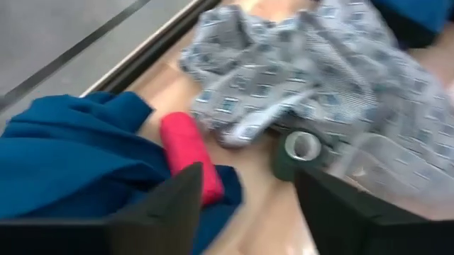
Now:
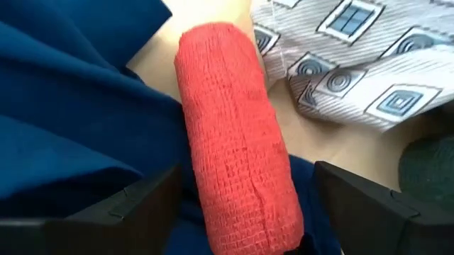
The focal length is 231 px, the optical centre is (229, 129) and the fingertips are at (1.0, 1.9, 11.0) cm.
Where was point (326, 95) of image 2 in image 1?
[226, 135]
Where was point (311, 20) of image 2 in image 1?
[214, 107]
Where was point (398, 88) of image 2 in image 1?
[248, 127]
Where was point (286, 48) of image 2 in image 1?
[207, 118]
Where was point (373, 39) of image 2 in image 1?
[237, 110]
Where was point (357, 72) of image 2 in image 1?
[236, 124]
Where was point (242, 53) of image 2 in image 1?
[186, 123]
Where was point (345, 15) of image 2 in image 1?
[227, 103]
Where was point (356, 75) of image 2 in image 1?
[236, 125]
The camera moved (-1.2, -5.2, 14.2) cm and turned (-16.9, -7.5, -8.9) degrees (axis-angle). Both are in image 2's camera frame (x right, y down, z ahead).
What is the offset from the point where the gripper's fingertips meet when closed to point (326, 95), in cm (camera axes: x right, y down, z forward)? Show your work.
Same point in image 1: (226, 135)
Lens distortion: small
With the camera's turn undone = (226, 135) rotated by (16.9, 7.5, 8.9) degrees = (261, 67)
Parallax in x = 261 - 326 = -65 px
Pixels from centre = 261 - 229 = 32 px
Depth = (focal length · move right - pixels from centre · move ahead) / parallax = (231 · (-1.2) - 32 · 14.2) / (-65) = (-277.2 - 454.4) / (-65) = -731.6 / (-65) = 11.3 cm
Right of the camera = (x - centre x) · depth / focal length = (326 - 229) · 11.3 / 231 = 4.7 cm
Down from the camera = (y - centre y) · depth / focal length = (95 - 129) · 11.3 / 231 = -1.7 cm
Offset = (right, down, depth) - fingertips = (4.7, -1.7, 11.3) - (1.0, 1.9, 11.0) = (3.7, -3.6, 0.3) cm
Between the fingers? no
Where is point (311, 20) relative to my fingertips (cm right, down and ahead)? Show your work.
Same point in image 1: (214, 107)
Lens distortion: small
With the camera's turn undone = (214, 107) rotated by (16.9, 7.5, 8.9) degrees = (254, 34)
Parallax in x = 254 - 311 = -57 px
Pixels from centre = 254 - 229 = 25 px
Depth = (focal length · move right - pixels from centre · move ahead) / parallax = (231 · (-1.2) - 25 · 14.2) / (-57) = (-277.2 - 355) / (-57) = -632.2 / (-57) = 11.1 cm
Right of the camera = (x - centre x) · depth / focal length = (311 - 229) · 11.1 / 231 = 3.9 cm
Down from the camera = (y - centre y) · depth / focal length = (20 - 129) · 11.1 / 231 = -5.2 cm
Offset = (right, down, depth) - fingertips = (3.9, -5.2, 11.1) - (1.0, 1.9, 11.0) = (2.9, -7.1, 0.1) cm
Between the fingers? no
